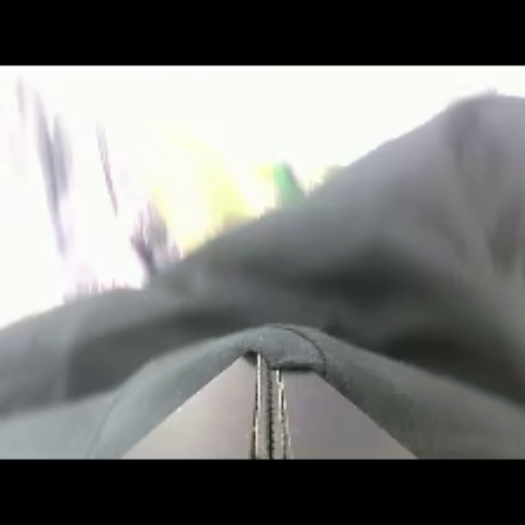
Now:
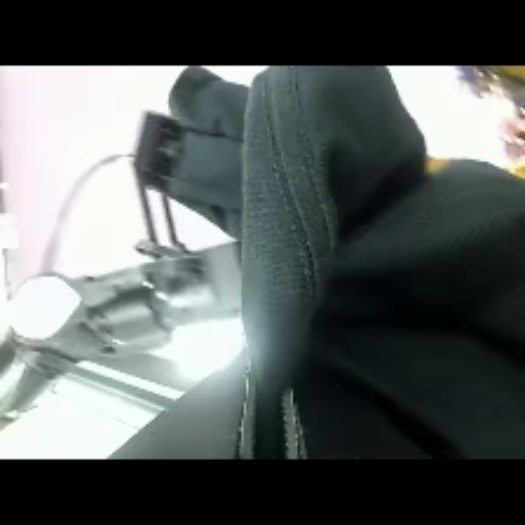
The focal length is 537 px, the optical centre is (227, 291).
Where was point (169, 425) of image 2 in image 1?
on the gripper
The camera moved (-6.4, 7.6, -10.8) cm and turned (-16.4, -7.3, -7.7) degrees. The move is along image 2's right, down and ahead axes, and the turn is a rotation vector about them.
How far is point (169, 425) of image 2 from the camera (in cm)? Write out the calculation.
Same point in image 1: it moves with the camera, so can't triangulate
Depth ≈ 11.8 cm
